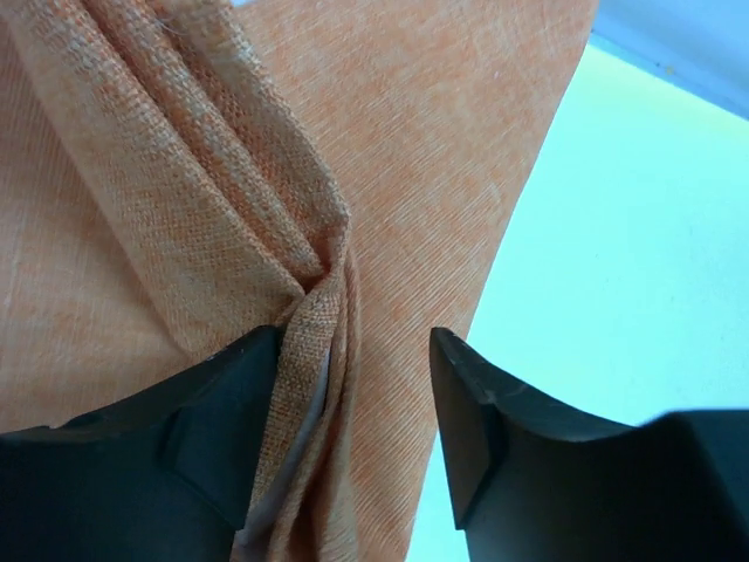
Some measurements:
To be in line with the cloth at x=410, y=176, the fingertips should slide 0.8in right.
